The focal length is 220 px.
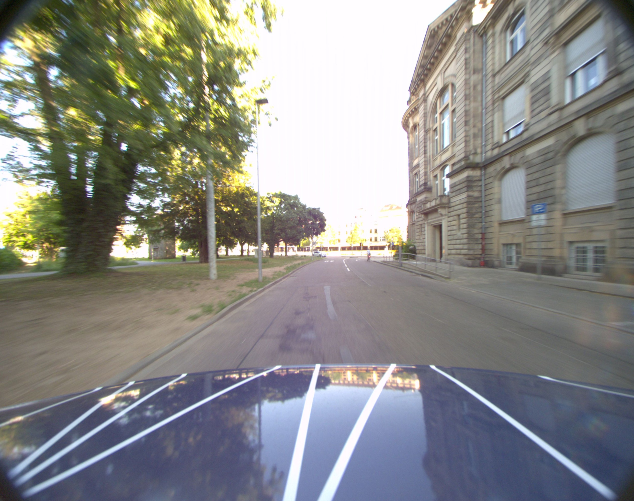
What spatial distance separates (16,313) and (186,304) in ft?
11.6

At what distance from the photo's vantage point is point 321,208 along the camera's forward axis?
118ft

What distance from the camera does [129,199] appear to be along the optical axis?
10.9 meters

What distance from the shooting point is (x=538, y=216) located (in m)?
9.30

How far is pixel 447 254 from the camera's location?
1674cm

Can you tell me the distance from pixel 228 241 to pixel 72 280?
12643 millimetres

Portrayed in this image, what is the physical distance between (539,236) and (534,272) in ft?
5.97

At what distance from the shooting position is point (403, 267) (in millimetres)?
18136

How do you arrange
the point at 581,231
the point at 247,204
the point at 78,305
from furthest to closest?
the point at 247,204 > the point at 581,231 > the point at 78,305

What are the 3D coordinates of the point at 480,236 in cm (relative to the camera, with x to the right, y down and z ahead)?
(1059, -106, 1451)

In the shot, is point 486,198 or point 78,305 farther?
point 486,198

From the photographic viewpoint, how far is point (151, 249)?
41335 millimetres

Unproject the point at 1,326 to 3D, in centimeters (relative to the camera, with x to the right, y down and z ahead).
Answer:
(-654, 153, 459)

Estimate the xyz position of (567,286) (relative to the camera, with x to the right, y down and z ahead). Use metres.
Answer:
(9.74, 1.31, 8.70)

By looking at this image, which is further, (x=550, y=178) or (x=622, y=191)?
(x=550, y=178)

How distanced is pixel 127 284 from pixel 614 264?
18413mm

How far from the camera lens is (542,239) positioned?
10.7m

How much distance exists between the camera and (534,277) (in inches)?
431

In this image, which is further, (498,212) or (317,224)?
(317,224)

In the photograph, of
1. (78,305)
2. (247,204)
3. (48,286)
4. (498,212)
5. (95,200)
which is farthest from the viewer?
(247,204)

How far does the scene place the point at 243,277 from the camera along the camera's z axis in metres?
13.1

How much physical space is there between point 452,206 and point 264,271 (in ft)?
47.6

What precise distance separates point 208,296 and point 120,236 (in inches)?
252
